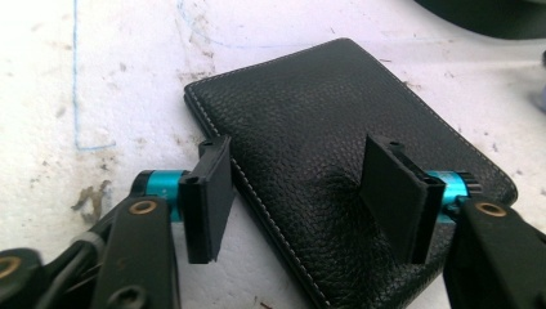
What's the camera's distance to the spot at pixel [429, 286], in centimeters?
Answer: 9.4 centimeters
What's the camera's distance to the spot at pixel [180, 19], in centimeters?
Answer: 15.9 centimeters
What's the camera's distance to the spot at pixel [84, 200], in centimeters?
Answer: 9.9 centimeters
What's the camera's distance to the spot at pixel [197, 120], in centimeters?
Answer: 11.6 centimeters
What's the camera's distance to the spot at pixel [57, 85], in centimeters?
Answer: 12.1 centimeters
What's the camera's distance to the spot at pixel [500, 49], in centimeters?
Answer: 21.3 centimeters
